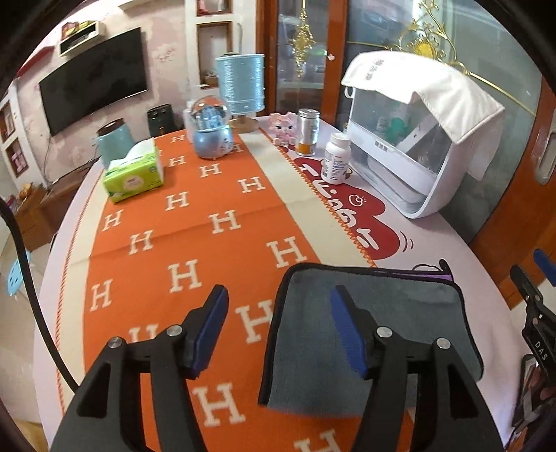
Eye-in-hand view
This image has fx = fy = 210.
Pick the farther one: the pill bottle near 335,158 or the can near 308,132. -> the can
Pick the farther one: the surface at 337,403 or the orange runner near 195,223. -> the orange runner near 195,223
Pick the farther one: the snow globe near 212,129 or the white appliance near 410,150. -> the snow globe
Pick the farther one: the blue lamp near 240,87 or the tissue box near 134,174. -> the blue lamp
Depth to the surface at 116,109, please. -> 123.1 cm
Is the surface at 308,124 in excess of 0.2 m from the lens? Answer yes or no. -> yes
